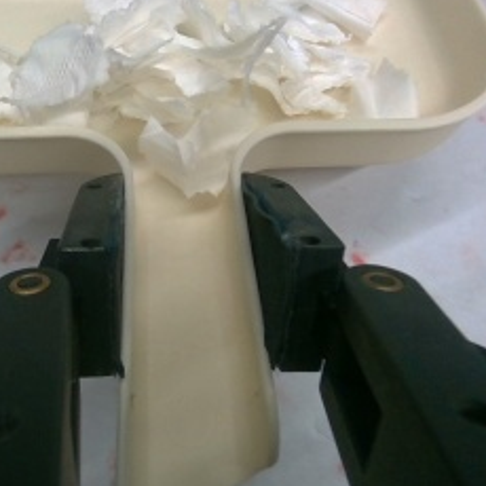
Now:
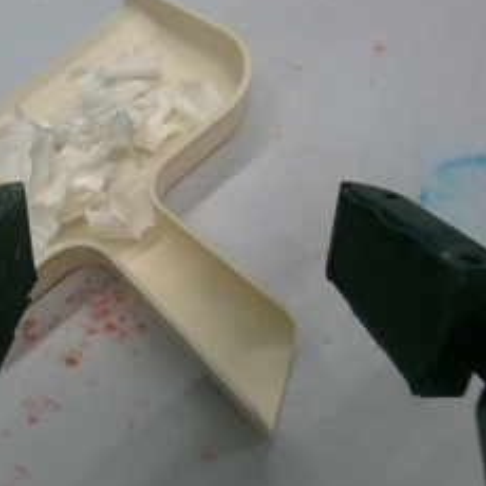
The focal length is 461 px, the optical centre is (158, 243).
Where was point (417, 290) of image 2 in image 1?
on the gripper
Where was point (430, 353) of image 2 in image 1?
on the gripper
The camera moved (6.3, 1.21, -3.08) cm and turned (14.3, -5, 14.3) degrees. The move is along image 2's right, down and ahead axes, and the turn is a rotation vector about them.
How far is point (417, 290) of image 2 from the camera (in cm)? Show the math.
Same point in image 1: it moves with the camera, so can't triangulate
Depth: about 8.1 cm
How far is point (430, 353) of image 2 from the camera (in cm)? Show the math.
Same point in image 1: it moves with the camera, so can't triangulate
Depth: about 7.9 cm
